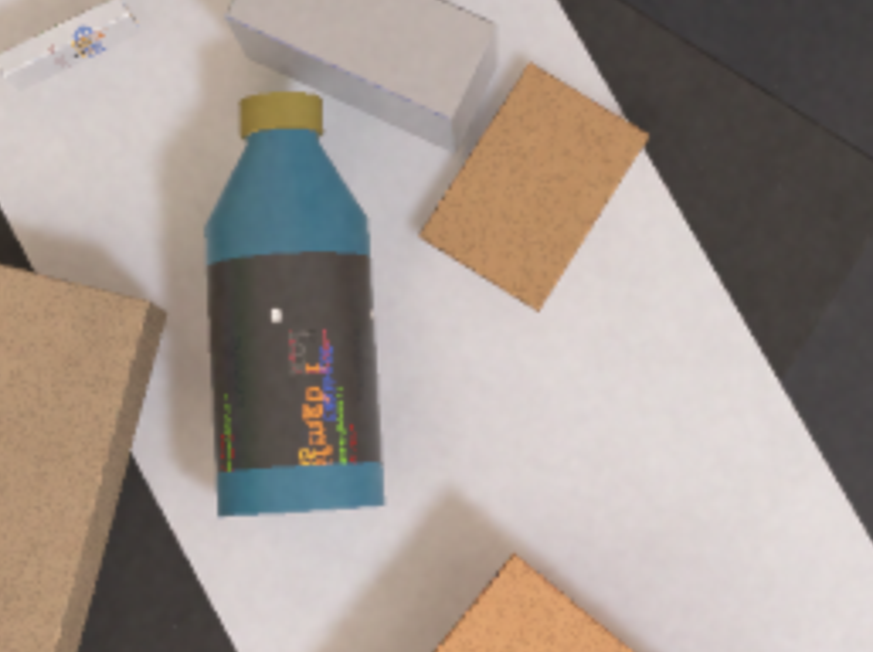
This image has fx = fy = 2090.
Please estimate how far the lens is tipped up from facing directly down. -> 6 degrees
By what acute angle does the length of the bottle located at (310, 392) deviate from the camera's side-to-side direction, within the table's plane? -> 86 degrees
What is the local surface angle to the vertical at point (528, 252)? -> 90 degrees
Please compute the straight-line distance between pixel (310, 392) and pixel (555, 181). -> 0.126 meters
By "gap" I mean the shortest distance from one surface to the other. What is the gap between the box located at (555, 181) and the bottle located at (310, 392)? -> 0.021 meters
